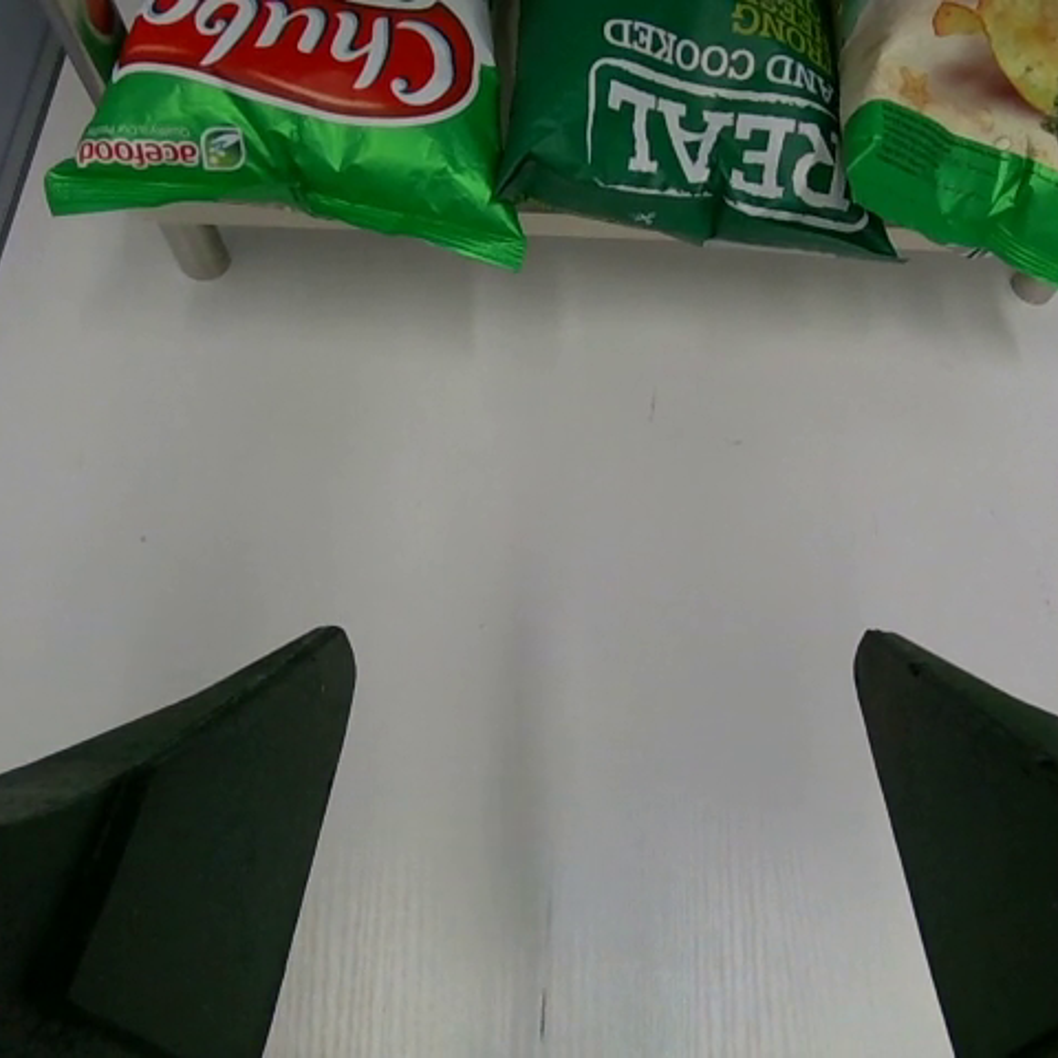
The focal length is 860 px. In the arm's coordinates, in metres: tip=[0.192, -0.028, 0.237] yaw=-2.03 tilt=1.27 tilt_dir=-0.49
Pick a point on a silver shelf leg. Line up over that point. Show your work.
Silver shelf leg: at (201, 252)
Where the gripper would land: (560, 795)
Error right in the image ≈ -0.187 m
Error up in the image ≈ 0.254 m
Image right, in the arm's axes = (cos(yaw), sin(yaw)) = (cos(-2.03), sin(-2.03)) = (-0.443, -0.896)
Image up, in the arm's axes = (-sin(yaw), cos(yaw)) = (0.896, -0.443)
Move = error right × image right + error up × image up = -0.187 × (-0.443, -0.896) + 0.254 × (0.896, -0.443) = (0.310, 0.055) m
New position = tip + move = (0.192, -0.028) + (0.310, 0.055) = (0.502, 0.027) m
Distance to move = √(0.310² + 0.055²) = 0.315 m
Lined up before moving (within 0.02 m)? 0.315 ≥ 0.02, so no
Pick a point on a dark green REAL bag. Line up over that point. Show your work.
Dark green REAL bag: at (679, 120)
Where the gripper would land: (560, 795)
Error right in the image ≈ 0.037 m
Error up in the image ≈ 0.263 m
Image right, in the arm's axes = (cos(yaw), sin(yaw)) = (cos(-2.03), sin(-2.03)) = (-0.443, -0.896)
Image up, in the arm's axes = (-sin(yaw), cos(yaw)) = (0.896, -0.443)
Move = error right × image right + error up × image up = 0.037 × (-0.443, -0.896) + 0.263 × (0.896, -0.443) = (0.219, -0.150) m
New position = tip + move = (0.192, -0.028) + (0.219, -0.150) = (0.411, -0.178) m
Distance to move = √(0.219² + (-0.150)²) = 0.265 m
Lined up before moving (within 0.02 m)? 0.265 ≥ 0.02, so no
